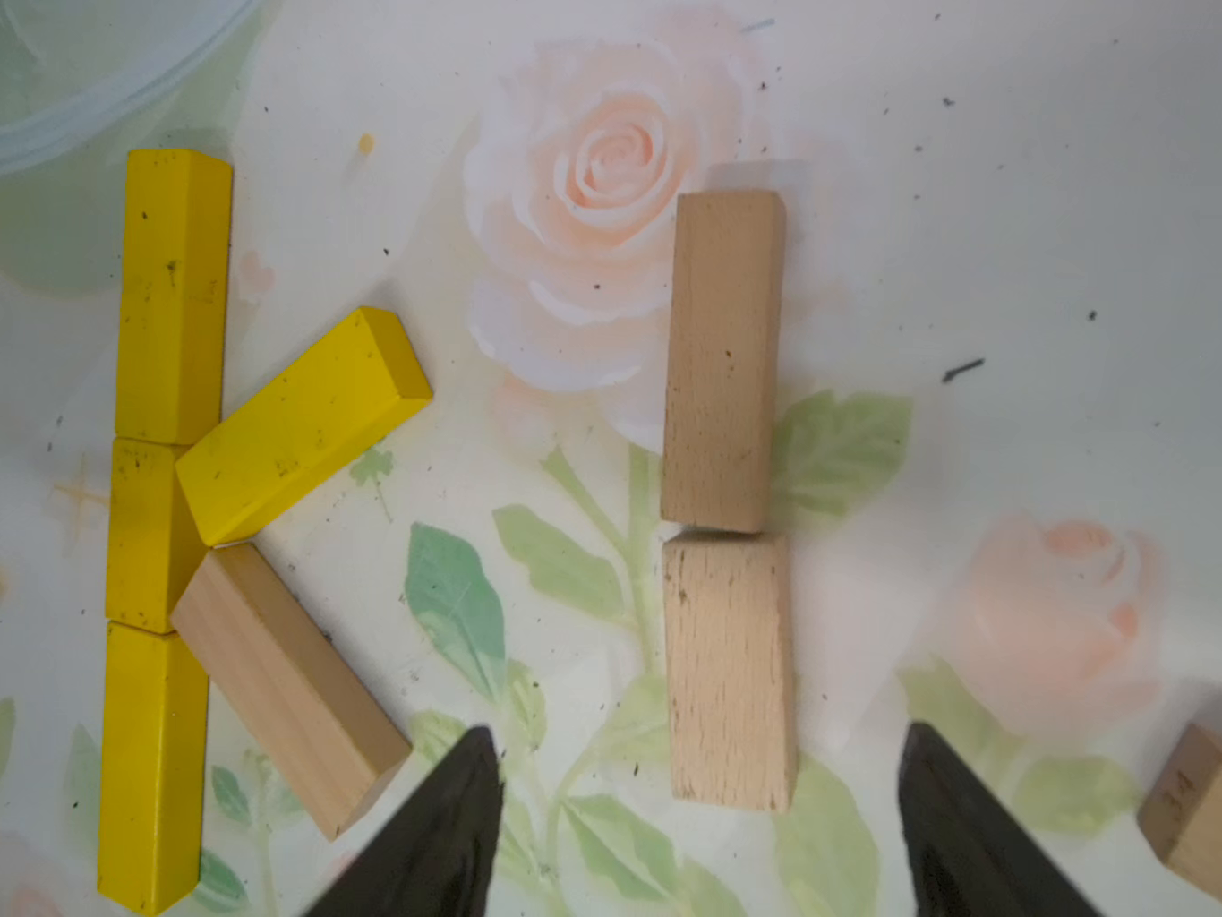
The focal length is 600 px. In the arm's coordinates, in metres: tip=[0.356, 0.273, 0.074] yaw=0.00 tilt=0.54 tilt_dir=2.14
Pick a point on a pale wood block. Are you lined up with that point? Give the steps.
Pale wood block: pixel (727, 575)
Going straight down, the gripper lands at: (766, 626)
Error right in the image ≈ -0.009 m
Error up in the image ≈ 0.011 m
Image right, in the arm's axes = (cos(yaw), sin(yaw)) = (cos(0.00), sin(0.00)) = (1.000, 0.000)
Image up, in the arm's axes = (-sin(yaw), cos(yaw)) = (0.000, 1.000)
Move = error right · image right + error up · image up = -0.009 · (1.000, 0.000) + 0.011 · (0.000, 1.000) = (-0.009, 0.011) m
New position = tip + move = (0.356, 0.273) + (-0.009, 0.011) = (0.347, 0.284) m
Length of the move = √((-0.009)² + 0.011²) = 0.014 m
Lined up (within 0.02 m)? 0.014 < 0.02, so yes
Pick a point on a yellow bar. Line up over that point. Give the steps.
Yellow bar: pixel (178, 184)
Going straight down, the gripper lands at: (766, 626)
Error right in the image ≈ -0.190 m
Error up in the image ≈ 0.114 m
Image right, in the arm's axes = (cos(yaw), sin(yaw)) = (cos(0.00), sin(0.00)) = (1.000, 0.000)
Image up, in the arm's axes = (-sin(yaw), cos(yaw)) = (0.000, 1.000)
Move = error right · image right + error up · image up = -0.190 · (1.000, 0.000) + 0.114 · (0.000, 1.000) = (-0.190, 0.114) m
New position = tip + move = (0.356, 0.273) + (-0.190, 0.114) = (0.166, 0.387) m
Length of the move = √((-0.190)² + 0.114²) = 0.222 m
Already lined up (within 0.02 m)? 0.222 ≥ 0.02, so no
